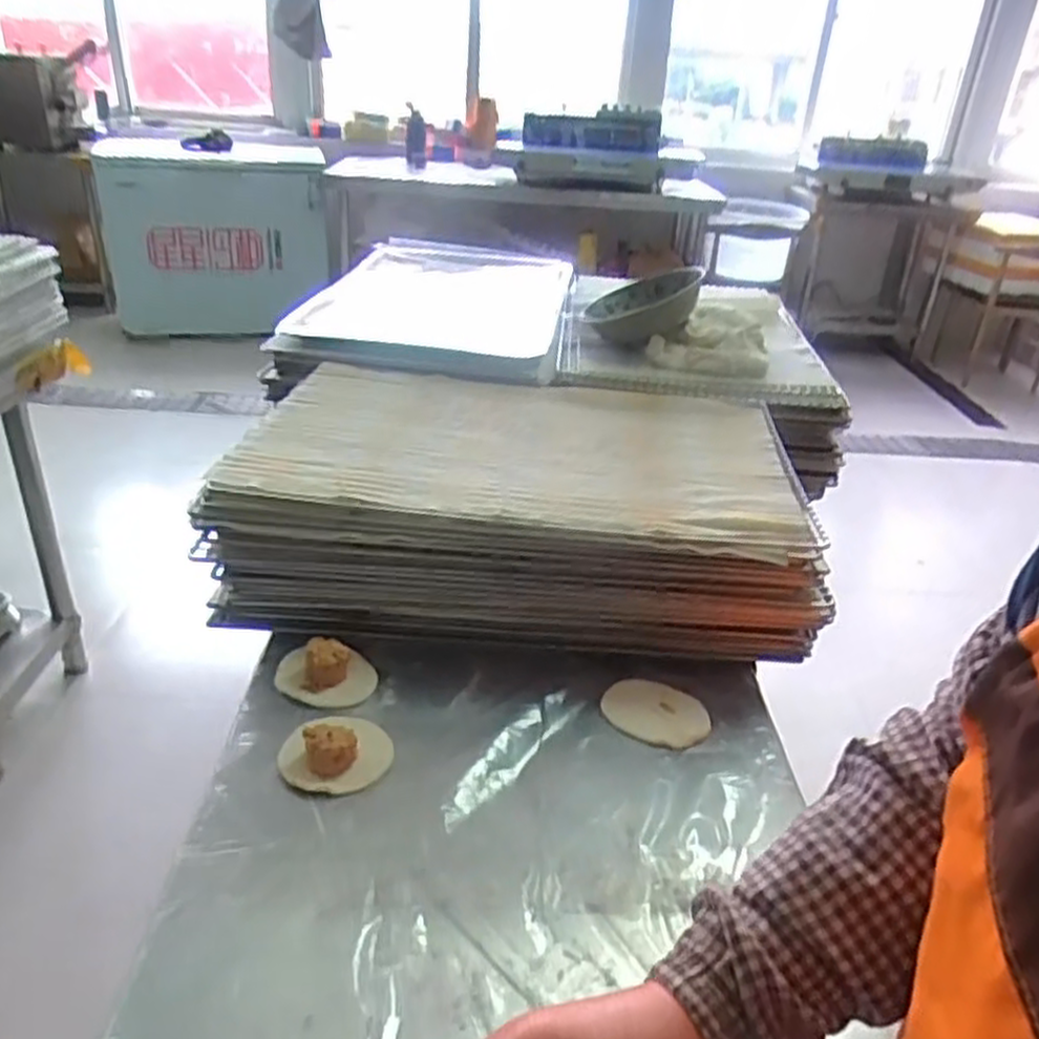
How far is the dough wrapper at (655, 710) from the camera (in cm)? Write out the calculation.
Edge pixels: (603, 693), (709, 735)
Actual span ≈ 10.5 cm
Span in the image = √((709 - 603)² + (735 - 693)²) = 114 px
Focal length ≈ 820 px
Distance = focal length · actual span / span in the image = 820 · 10.5 / 114 = 75.5 cm
